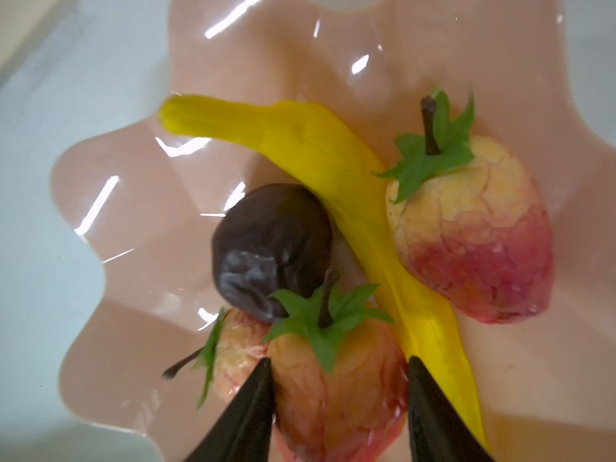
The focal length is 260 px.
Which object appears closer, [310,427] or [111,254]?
[310,427]

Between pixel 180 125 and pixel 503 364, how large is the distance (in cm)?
16.2

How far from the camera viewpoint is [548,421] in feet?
0.302

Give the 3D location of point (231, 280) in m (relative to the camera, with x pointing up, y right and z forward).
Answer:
(-0.019, -0.030, 0.111)

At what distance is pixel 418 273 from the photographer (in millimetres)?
88

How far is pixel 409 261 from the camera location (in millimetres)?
88

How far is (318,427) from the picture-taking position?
0.247ft

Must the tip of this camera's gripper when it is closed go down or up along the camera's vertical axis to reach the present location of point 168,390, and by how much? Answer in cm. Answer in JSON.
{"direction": "down", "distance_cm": 3.4}

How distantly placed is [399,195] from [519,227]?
37 mm

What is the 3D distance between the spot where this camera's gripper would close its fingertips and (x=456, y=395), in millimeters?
57

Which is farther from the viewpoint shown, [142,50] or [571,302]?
[142,50]

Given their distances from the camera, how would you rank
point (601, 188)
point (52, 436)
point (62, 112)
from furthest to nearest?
point (52, 436) → point (62, 112) → point (601, 188)

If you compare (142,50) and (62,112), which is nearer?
(142,50)

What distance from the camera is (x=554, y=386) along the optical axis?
9.0cm

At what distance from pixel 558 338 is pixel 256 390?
11.2 cm

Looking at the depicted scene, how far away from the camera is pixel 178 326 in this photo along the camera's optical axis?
16.5cm

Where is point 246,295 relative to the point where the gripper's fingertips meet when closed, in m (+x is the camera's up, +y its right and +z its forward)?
(0.024, -0.035, 0.015)

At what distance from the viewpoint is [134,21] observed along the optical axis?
188 mm

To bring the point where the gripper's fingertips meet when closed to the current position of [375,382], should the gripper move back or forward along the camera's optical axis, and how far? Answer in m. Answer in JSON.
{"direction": "back", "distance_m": 0.019}

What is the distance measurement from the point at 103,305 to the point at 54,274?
0.144 m

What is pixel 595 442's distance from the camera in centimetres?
8.0

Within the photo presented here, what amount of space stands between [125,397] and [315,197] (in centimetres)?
14.0

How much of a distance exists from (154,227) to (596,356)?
201mm

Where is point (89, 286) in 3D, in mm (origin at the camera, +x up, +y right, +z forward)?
(-41, -174, 235)

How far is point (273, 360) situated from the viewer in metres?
0.085

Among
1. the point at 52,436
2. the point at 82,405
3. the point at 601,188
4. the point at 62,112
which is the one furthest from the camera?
the point at 52,436

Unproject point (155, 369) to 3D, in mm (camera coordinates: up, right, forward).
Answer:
(-71, -82, 156)
